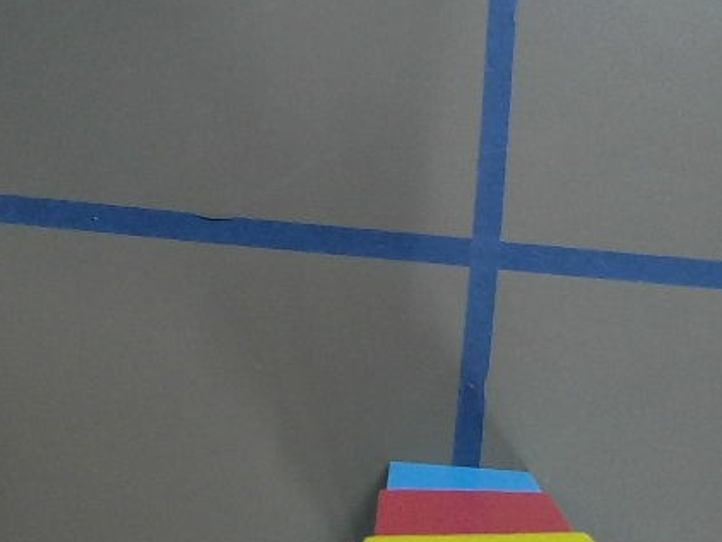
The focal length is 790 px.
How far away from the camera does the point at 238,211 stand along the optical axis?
285mm

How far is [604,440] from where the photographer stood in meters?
0.277

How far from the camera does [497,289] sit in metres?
0.279

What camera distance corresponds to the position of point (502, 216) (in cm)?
27.8

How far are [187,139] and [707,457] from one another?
0.709ft

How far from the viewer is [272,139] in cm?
28.3

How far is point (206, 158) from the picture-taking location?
0.935 feet

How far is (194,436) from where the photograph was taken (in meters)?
0.286

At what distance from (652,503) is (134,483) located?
18.3cm

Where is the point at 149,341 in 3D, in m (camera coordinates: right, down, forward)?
(-0.074, 0.025, 0.287)

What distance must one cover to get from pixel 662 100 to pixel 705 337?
0.086m

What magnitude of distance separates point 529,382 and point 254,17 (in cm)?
16.2

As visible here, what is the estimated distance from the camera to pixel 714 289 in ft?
0.898

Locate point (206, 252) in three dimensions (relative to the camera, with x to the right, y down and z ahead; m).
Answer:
(-0.054, -0.007, 0.285)

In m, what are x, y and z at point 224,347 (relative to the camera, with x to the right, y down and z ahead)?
(-0.048, 0.027, 0.285)

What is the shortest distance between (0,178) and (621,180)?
219 millimetres

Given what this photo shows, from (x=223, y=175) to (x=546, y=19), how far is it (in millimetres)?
127

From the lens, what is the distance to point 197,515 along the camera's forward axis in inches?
11.28
